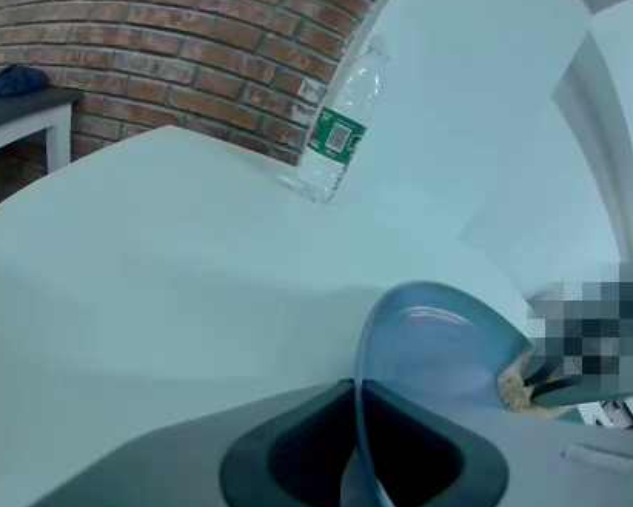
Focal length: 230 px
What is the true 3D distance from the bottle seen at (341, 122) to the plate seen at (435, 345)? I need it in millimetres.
260 millimeters.

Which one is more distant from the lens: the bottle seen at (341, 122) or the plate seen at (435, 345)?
The bottle.

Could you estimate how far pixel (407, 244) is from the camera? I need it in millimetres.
341 millimeters.

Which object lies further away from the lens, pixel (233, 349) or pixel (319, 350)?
Pixel (319, 350).

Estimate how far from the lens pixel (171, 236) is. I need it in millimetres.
165 millimeters.

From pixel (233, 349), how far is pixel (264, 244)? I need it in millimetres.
103 millimeters.

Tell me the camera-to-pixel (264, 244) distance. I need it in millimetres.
202 millimeters.

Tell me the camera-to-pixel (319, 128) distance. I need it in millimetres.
274 millimeters.

